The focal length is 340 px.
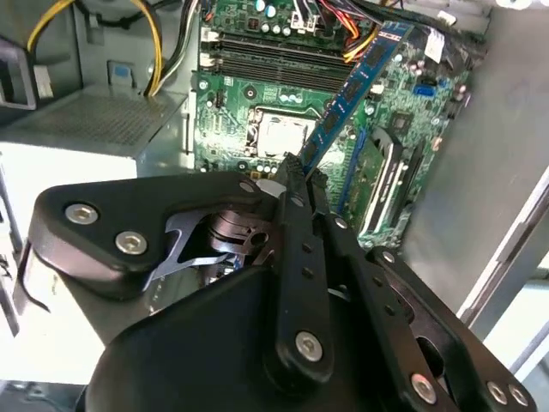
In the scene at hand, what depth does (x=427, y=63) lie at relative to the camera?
0.293 m

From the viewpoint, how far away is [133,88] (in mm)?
316

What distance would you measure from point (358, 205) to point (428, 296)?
0.698ft

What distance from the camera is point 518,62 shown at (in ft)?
0.827

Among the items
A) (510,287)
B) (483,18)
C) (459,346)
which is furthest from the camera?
(483,18)

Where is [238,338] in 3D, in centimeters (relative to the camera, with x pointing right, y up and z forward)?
(-0.7, -2.6, 6.5)

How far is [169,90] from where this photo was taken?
0.320m

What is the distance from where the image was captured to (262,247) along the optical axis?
0.116 meters

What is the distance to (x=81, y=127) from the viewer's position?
222mm

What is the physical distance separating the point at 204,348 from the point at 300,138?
28.7 centimetres

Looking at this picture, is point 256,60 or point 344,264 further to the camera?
point 256,60

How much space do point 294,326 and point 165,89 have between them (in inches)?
11.97

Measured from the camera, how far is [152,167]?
23.1 cm

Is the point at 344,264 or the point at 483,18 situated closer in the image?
the point at 344,264

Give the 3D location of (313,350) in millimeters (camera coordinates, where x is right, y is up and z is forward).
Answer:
(7, -27, 63)

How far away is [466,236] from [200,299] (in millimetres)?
283

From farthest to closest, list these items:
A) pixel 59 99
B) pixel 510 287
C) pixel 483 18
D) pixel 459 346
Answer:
pixel 483 18
pixel 59 99
pixel 510 287
pixel 459 346

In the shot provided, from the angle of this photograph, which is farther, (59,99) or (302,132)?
(302,132)

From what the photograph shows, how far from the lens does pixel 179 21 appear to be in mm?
288

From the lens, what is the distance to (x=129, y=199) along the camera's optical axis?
0.083 metres

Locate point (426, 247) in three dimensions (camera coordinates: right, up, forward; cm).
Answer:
(15.9, -4.5, 35.0)

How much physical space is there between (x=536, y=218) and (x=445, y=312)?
15.1cm

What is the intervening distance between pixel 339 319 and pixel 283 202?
47mm
